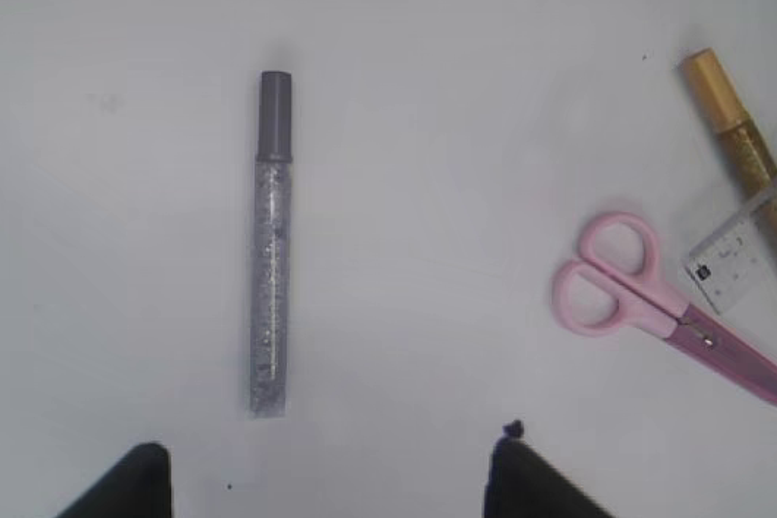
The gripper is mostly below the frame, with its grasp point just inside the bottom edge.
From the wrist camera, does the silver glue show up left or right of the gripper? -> Left
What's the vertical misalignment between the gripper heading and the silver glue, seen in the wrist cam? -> Up by 3 millimetres
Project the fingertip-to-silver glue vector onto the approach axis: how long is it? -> 156 millimetres
